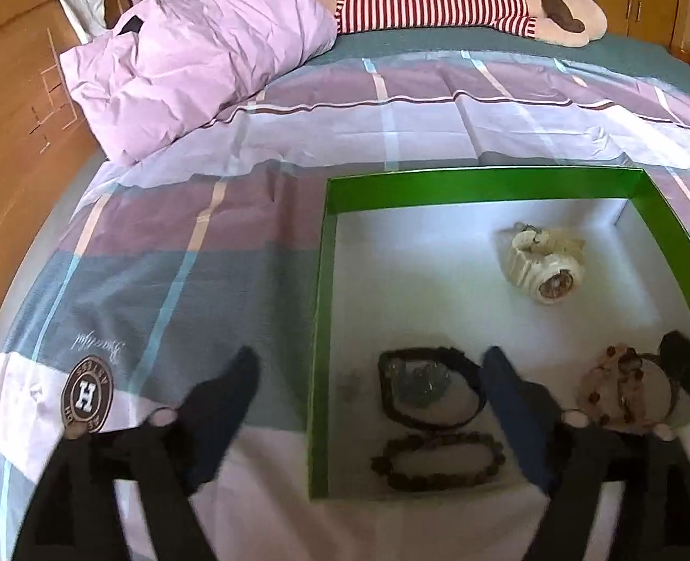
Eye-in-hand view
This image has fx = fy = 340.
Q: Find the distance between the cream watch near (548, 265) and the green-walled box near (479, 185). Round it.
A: 0.08 metres.
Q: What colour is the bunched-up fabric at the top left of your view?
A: Light pink
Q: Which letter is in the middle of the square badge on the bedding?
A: The badge on the bedding is round rather than square, and the letter in its middle is H.
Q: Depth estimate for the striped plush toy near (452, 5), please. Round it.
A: 0.64 metres.
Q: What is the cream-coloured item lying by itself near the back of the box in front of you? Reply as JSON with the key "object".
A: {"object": "watch"}
